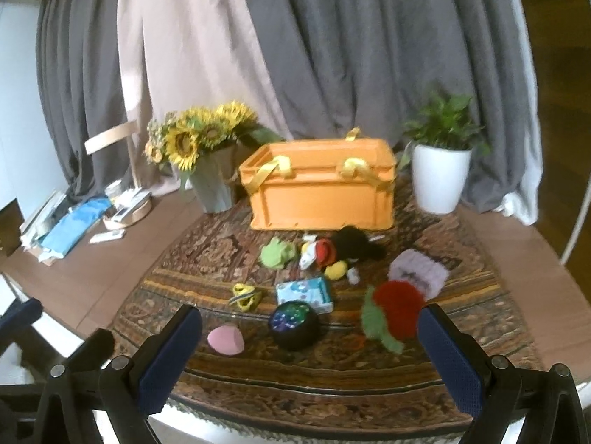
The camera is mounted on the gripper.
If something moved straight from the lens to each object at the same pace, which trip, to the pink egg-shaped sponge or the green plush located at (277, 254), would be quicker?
the pink egg-shaped sponge
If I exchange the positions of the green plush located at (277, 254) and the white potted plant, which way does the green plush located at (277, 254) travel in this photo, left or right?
right
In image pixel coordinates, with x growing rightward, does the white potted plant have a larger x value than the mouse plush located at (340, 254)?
yes
